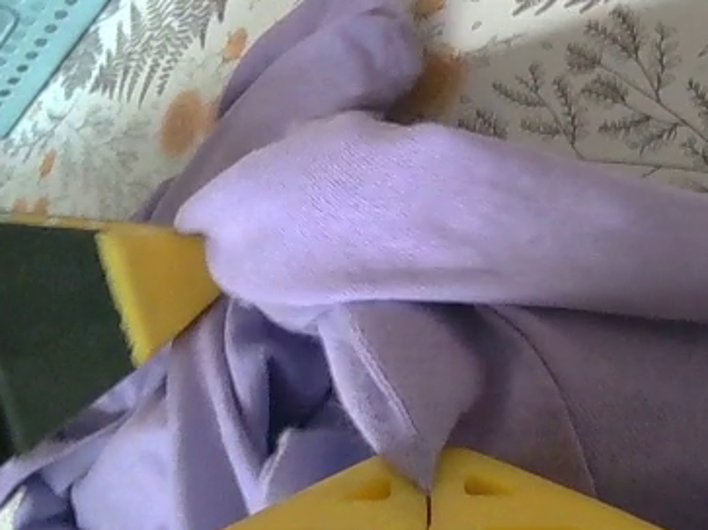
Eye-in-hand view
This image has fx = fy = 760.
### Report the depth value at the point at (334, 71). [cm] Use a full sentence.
The estimated depth of the point at (334, 71) from the camera is 27.7 cm.

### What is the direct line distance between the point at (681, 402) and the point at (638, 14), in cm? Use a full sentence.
The direct distance between the point at (681, 402) and the point at (638, 14) works out to 14.8 cm.

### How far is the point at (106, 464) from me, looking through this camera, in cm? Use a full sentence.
The distance from the camera to the point at (106, 464) is 34.1 cm.

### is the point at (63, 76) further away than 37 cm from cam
yep

